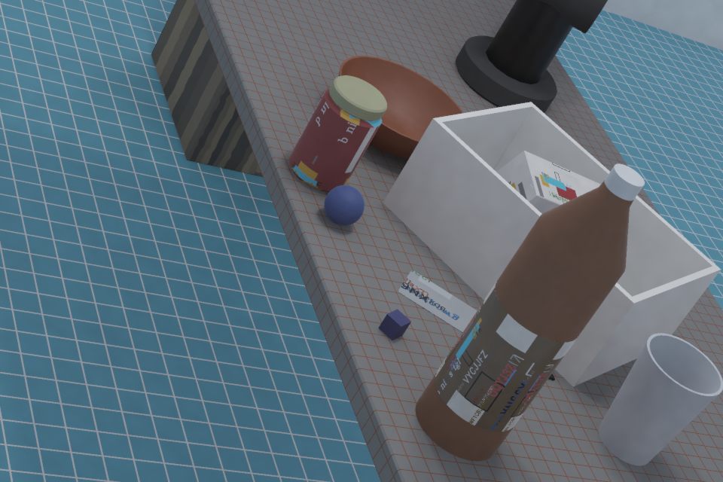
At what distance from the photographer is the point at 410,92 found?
1964mm

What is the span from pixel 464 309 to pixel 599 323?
0.474 feet

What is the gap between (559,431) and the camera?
1.595 m

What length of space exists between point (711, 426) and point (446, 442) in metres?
0.399

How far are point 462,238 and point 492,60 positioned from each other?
1.576 feet

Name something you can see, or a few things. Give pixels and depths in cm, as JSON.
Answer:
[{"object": "cup", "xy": [659, 398], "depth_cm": 155.5}, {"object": "block", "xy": [395, 324], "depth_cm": 157.6}]

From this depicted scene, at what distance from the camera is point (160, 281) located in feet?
8.793

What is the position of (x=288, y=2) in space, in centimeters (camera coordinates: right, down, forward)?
(-9.5, -30.9, 208.0)

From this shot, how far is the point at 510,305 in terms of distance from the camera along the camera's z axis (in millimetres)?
1408

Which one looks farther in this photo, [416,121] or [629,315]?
[416,121]

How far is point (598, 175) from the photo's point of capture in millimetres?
1835

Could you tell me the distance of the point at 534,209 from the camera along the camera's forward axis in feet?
5.481

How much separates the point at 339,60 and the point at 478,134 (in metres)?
0.274

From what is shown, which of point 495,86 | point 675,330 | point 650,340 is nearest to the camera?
point 650,340

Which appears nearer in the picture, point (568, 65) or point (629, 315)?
point (629, 315)

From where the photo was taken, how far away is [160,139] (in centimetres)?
302.8

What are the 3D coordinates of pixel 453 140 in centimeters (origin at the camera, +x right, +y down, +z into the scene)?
(9.8, -10.8, 171.6)

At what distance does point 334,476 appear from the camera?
8.185 ft
